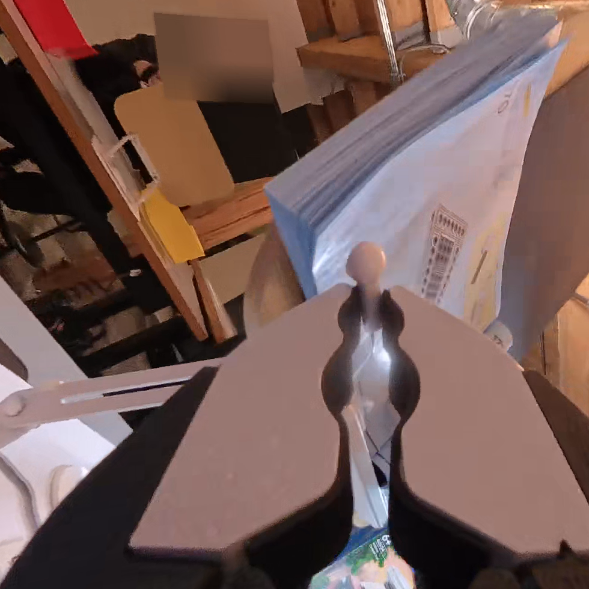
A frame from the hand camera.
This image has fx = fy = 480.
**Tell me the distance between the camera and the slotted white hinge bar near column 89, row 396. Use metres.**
The depth is 0.261 meters.

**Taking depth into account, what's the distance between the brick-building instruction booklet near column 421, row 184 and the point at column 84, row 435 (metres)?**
approx 0.287 meters

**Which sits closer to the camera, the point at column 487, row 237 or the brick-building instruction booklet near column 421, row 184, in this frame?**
The brick-building instruction booklet near column 421, row 184, it seems.

